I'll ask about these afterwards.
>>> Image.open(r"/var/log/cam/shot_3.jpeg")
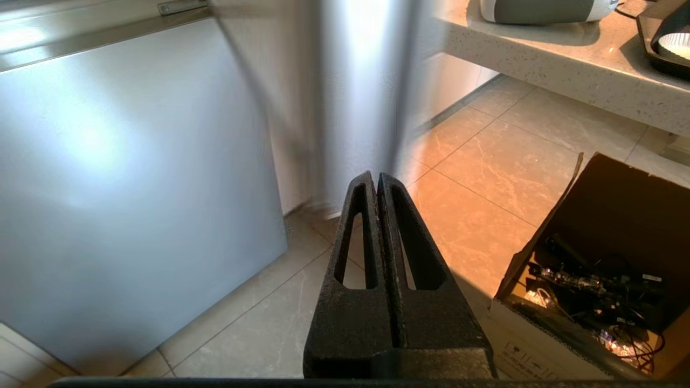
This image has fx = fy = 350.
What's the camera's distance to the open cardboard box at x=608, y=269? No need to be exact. ~110 cm.
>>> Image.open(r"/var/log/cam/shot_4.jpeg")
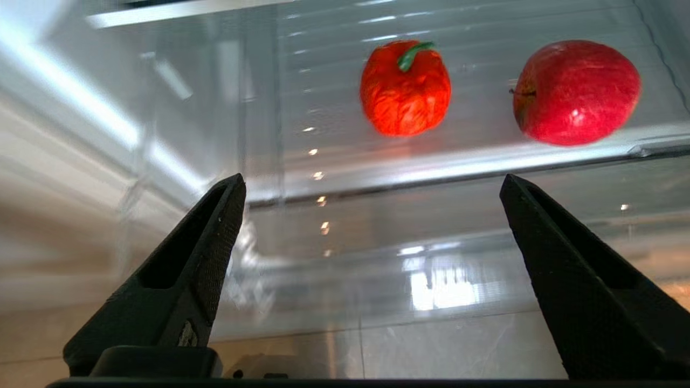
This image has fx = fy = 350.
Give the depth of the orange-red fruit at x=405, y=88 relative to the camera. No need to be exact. ~27 cm.
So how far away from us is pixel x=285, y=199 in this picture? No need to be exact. ~35 cm.
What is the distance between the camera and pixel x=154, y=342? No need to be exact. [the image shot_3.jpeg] ~93 cm.
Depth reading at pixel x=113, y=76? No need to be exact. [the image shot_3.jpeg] ~55 cm.
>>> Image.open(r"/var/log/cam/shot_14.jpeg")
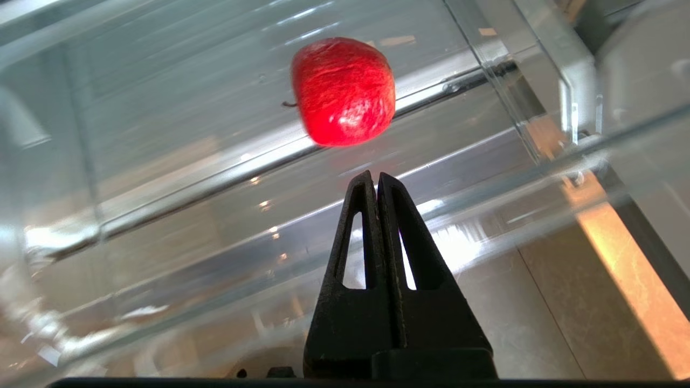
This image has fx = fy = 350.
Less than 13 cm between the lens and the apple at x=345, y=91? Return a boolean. False
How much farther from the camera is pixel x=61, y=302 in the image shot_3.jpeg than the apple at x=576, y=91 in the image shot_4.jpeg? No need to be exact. 44 cm.
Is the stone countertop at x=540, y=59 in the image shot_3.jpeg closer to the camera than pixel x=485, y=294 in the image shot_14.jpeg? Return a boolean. True
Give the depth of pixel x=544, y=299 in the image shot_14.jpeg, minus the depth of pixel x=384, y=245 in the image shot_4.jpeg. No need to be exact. 66 cm.
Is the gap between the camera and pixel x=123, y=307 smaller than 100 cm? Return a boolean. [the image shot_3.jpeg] True
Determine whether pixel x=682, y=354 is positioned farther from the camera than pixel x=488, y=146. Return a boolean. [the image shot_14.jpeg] True
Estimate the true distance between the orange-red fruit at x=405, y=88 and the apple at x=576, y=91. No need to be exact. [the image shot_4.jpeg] ~12 cm.
